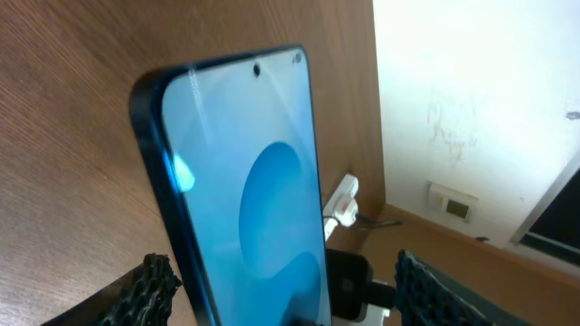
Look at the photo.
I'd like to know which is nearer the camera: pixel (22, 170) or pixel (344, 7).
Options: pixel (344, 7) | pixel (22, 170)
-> pixel (22, 170)
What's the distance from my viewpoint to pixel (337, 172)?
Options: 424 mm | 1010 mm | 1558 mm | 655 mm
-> 655 mm
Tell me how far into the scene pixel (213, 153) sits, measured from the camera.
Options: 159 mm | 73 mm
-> 73 mm
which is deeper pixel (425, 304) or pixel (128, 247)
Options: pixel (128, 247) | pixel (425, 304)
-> pixel (128, 247)
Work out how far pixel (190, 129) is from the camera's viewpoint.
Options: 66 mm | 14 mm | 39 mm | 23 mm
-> 66 mm
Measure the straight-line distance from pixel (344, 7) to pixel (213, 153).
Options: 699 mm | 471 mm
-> 471 mm
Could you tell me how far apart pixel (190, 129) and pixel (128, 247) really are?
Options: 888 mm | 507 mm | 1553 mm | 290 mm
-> 290 mm
